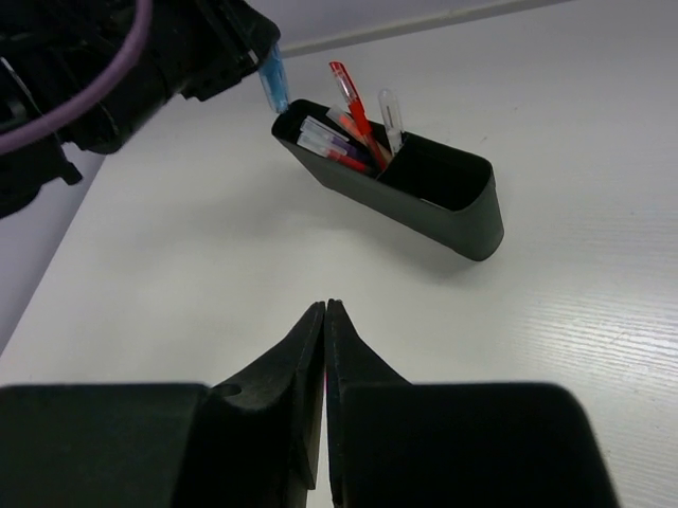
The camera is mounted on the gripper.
> Am I right that pixel (168, 241) is closer to the camera than pixel (329, 160), or not?
no
> distance from camera to pixel (515, 68)? I need it in millimetres.
452mm
> I need to know if pixel (590, 60) is closer than 200mm to the camera.
no
